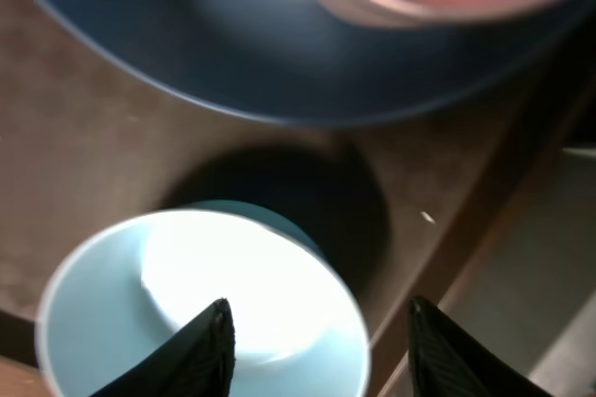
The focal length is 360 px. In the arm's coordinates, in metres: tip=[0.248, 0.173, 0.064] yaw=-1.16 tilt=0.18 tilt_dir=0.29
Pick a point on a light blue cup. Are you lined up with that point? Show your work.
Light blue cup: at (100, 329)
Spot straight below the gripper: (309, 231)
Offset right in the picture ≈ -0.083 m
Offset up in the picture ≈ -0.030 m
Picture right, in the arm's axes = (cos(yaw), sin(yaw)) = (cos(-1.16), sin(-1.16)) = (0.399, -0.917)
Picture up, in the arm's axes = (-sin(yaw), cos(yaw)) = (0.917, 0.399)
Move = offset right × picture right + offset up × picture up = -0.083 × (0.399, -0.917) + (-0.030) × (0.917, 0.399) = (-0.061, 0.064) m
New position = tip + move = (0.248, 0.173) + (-0.061, 0.064) = (0.187, 0.237) m
Distance to move = √((-0.061)² + 0.064²) = 0.088 m
Lined up (within 0.02 m)? 0.088 ≥ 0.02, so no
